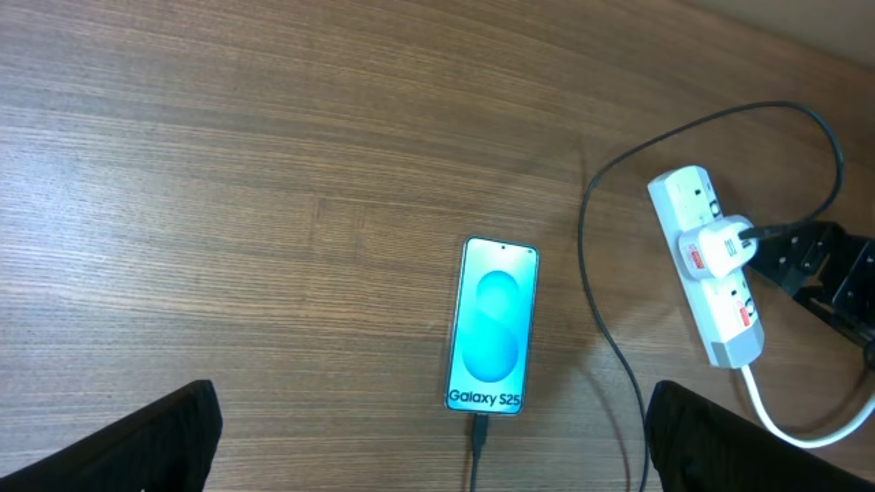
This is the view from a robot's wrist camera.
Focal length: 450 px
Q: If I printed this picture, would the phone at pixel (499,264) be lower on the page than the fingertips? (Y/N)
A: N
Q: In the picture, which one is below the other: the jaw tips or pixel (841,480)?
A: pixel (841,480)
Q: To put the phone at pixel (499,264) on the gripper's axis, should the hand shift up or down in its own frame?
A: down
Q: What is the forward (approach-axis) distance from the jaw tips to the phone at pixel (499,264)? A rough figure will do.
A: 11 inches
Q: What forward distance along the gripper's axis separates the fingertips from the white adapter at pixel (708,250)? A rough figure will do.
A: 11 inches
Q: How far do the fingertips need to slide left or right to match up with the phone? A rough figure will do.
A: 2 inches to the right
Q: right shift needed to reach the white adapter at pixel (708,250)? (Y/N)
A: Y
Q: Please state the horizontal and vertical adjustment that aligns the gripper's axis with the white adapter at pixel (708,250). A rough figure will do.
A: 10 inches to the right and 4 inches down
